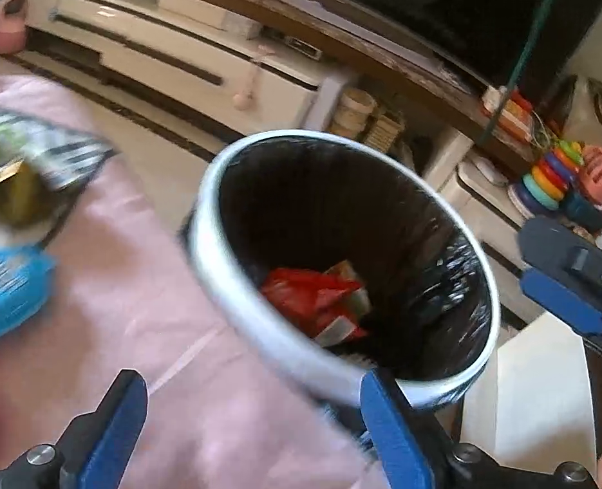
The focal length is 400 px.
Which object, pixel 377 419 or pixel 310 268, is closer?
pixel 377 419

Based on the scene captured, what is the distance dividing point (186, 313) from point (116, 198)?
0.083m

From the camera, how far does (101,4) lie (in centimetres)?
94.9

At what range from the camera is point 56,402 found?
0.126m

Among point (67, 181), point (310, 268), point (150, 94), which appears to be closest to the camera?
point (67, 181)

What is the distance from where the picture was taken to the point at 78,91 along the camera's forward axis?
106.7 cm

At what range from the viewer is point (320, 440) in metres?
0.159

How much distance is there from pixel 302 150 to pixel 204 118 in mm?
901

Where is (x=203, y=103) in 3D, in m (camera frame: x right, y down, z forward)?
(-0.263, -0.398, 1.047)

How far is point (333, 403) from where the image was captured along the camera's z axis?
0.156 m

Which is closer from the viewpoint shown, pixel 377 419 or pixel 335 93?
pixel 377 419

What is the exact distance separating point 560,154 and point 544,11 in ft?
1.223

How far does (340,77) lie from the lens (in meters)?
0.969

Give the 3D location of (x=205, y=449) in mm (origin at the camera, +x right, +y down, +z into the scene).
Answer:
(-36, 80, 137)

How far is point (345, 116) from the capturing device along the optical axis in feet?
3.263

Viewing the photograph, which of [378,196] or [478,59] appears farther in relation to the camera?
[478,59]

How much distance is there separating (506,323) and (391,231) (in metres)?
0.973

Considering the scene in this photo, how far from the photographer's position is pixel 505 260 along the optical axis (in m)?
1.012

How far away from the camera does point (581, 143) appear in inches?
36.18

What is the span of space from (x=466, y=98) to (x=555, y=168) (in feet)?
0.974

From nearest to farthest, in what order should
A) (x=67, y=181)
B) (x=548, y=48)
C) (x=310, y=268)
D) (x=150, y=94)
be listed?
1. (x=67, y=181)
2. (x=310, y=268)
3. (x=548, y=48)
4. (x=150, y=94)

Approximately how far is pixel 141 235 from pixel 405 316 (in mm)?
215

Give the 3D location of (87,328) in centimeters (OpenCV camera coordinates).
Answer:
(-9.1, 3.5, 15.0)
